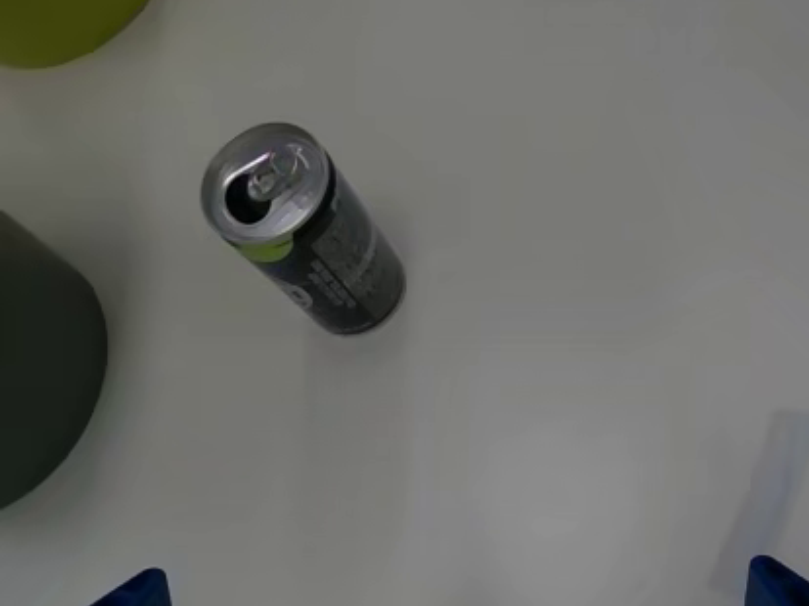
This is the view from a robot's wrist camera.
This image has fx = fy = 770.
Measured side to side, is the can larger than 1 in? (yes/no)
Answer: Yes
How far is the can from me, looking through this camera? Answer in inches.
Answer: 11 in
